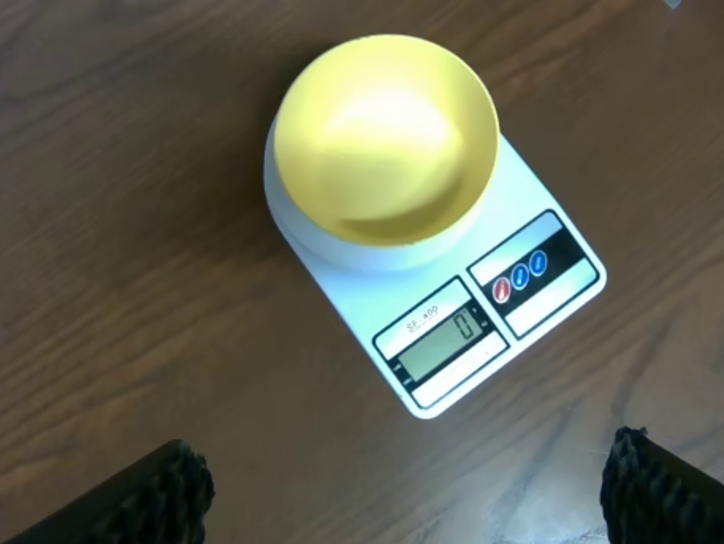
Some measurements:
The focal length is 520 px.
By how much should the gripper move forward to bring its tips level with the pale yellow bowl at (388,135), in millimeters?
In the gripper's forward direction, the gap from the tips to the pale yellow bowl at (388,135) measures 253 mm.
If the end effector should aim straight at the pale yellow bowl at (388,135), what in-plane move is needed, in millimeters?
You point straight at the pale yellow bowl at (388,135) after moving 11 mm left and 16 mm up.
Left or right: where is the white scale at (506,324) relative to the jaws?
To grasp the white scale at (506,324), the jaws have to slide right.
Question for the scene: gripper goes 400 mm ahead in its facing direction — is the white scale at (506,324) still beyond it? Yes or no?
no
